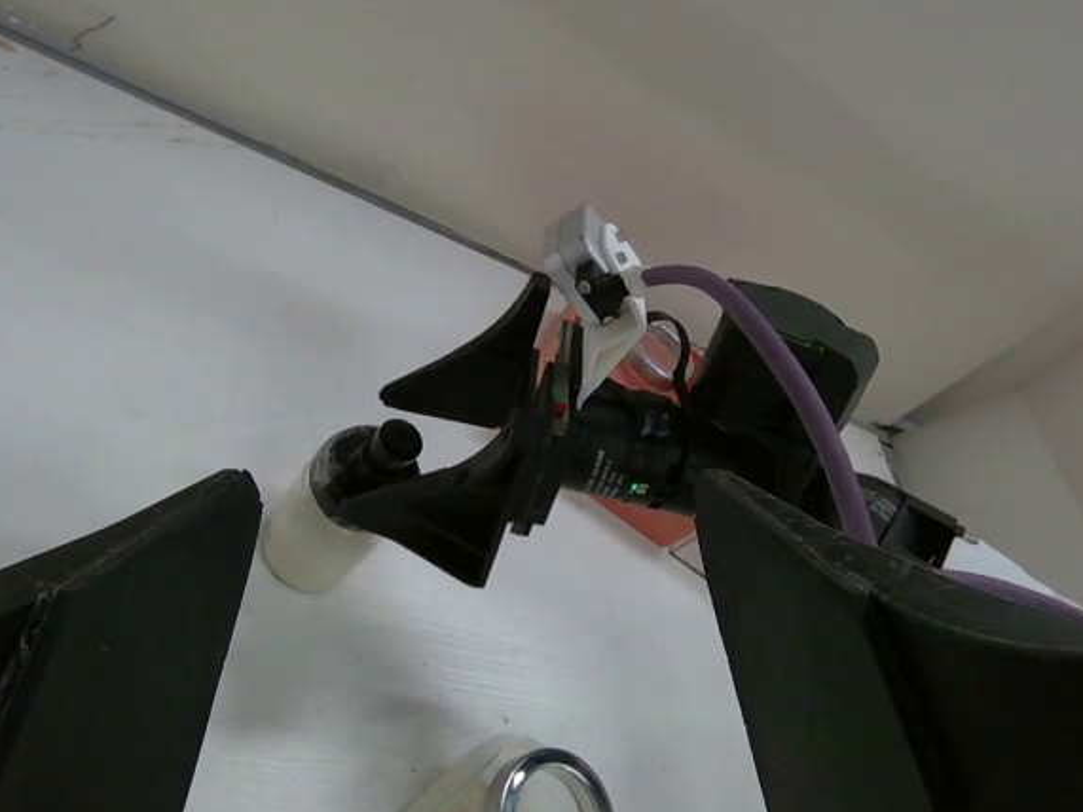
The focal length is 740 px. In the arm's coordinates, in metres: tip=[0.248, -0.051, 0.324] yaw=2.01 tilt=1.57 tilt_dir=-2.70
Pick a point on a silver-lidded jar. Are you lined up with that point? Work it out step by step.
Silver-lidded jar: at (528, 811)
Where the gripper would land if lowered straight down: (172, 790)
Gap right in the image ~ 0.147 m
Gap up in the image ~ -0.011 m
Image right, in the arm's axes = (cos(yaw), sin(yaw)) = (cos(2.01), sin(2.01)) = (-0.425, 0.905)
Image up, in the arm's axes = (-sin(yaw), cos(yaw)) = (-0.905, -0.425)
Move = gap right * image right + gap up * image up = 0.147 * (-0.425, 0.905) + (-0.011) * (-0.905, -0.425) = (-0.053, 0.138) m
New position = tip + move = (0.248, -0.051) + (-0.053, 0.138) = (0.195, 0.087) m
Length of the move = sqrt((-0.053)**2 + 0.138**2) = 0.148 m
Lined up (within 0.02 m)? 0.148 >= 0.02, so no
